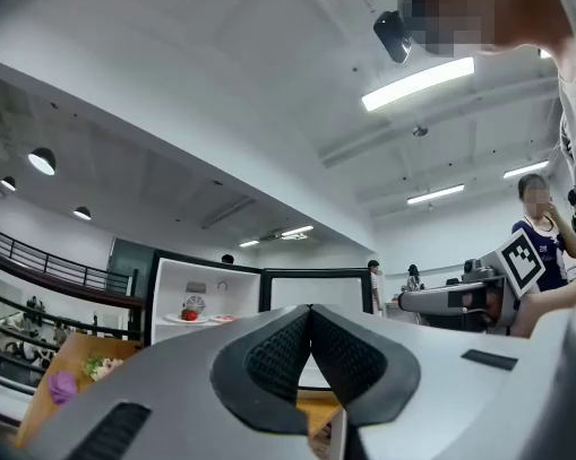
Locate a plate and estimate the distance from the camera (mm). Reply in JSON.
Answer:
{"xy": [179, 321], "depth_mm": 493}

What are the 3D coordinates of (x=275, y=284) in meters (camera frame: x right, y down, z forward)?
(-0.051, 0.212, 0.656)

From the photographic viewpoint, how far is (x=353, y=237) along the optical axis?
3439 mm

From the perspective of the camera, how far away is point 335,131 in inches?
101.37

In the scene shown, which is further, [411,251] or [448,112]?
[411,251]

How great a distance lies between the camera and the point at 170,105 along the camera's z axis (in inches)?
47.96

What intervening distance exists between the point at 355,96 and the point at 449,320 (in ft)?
9.493

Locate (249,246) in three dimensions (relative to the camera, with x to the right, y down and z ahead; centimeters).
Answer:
(-141.2, 62.3, 625.6)

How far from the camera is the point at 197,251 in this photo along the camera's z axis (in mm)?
5149

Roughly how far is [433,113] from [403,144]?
2.503ft

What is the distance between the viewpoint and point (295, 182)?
2.379 meters

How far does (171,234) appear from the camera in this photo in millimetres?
4640

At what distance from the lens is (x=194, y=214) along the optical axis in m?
4.425

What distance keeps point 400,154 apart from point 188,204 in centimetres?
484.6

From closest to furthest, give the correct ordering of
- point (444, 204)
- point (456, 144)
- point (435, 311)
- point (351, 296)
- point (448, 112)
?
point (435, 311) < point (351, 296) < point (448, 112) < point (456, 144) < point (444, 204)

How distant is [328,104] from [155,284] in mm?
2873

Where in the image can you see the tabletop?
[311, 408]

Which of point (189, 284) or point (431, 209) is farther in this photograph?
point (431, 209)

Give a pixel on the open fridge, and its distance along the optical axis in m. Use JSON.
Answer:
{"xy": [206, 285], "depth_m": 0.736}

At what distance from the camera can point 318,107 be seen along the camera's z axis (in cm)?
224.7
